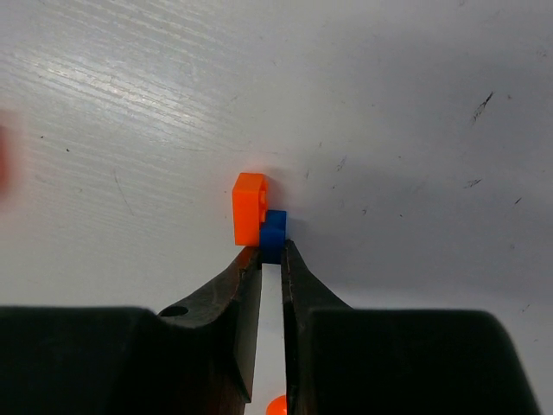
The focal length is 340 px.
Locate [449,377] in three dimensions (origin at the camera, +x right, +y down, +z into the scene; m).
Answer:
(0.015, 0.015, 0.029)

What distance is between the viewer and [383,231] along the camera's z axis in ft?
0.47

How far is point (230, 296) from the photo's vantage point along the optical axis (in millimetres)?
86

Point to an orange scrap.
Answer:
(276, 405)

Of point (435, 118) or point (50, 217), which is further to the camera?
point (50, 217)

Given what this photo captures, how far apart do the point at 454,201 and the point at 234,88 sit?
0.09 metres

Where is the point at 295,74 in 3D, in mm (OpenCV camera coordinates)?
(4, -44, 114)

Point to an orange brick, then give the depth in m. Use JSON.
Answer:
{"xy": [249, 208], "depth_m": 0.125}

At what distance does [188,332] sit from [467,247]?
0.14m

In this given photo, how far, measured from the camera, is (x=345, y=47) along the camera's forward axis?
0.358ft

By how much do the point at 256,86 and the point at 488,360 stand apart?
106mm

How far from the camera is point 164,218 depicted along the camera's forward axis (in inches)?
5.77

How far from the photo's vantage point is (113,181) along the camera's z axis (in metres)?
0.14

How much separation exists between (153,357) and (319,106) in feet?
0.34

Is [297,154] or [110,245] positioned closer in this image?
[297,154]

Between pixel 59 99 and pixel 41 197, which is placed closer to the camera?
pixel 59 99

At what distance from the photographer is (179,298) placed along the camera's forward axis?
17.0 cm

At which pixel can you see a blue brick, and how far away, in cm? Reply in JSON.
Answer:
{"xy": [275, 226], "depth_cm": 13.3}

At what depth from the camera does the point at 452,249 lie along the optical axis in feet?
0.47

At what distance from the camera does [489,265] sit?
0.15m
